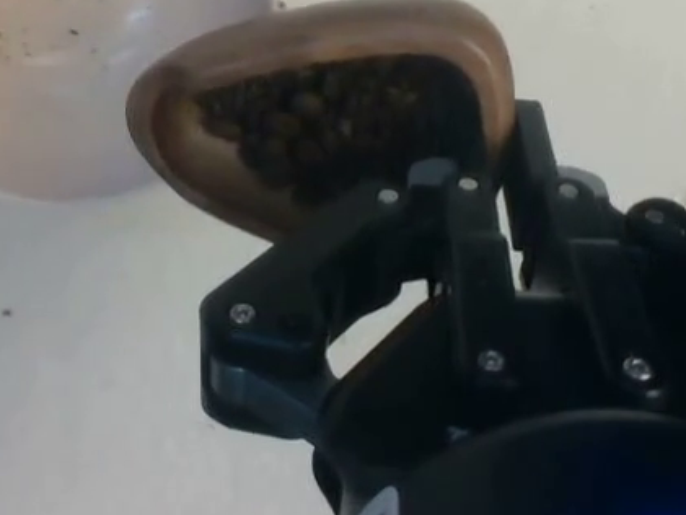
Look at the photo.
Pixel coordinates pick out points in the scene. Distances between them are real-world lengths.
distance from the point at (x=82, y=48) to the point at (x=680, y=440) is roughly 27.9 centimeters
The straight-line distance between the point at (x=312, y=354) and the point at (x=683, y=468) is 5.9 centimeters.
Between the point at (x=400, y=406) and the point at (x=82, y=48), the nearer to the camera turns out to be the point at (x=400, y=406).
Measured from the camera, the point at (x=430, y=217) is 18.2 centimeters away.
The distance from the camera to the point at (x=300, y=411) comes out to 15.2 centimeters.
Seen from the camera, the point at (x=312, y=354) lies further off than the point at (x=683, y=468) by about 3.7 centimeters.
The actual distance between the point at (x=430, y=217) and the point at (x=400, y=406) is close to 5.2 centimeters.
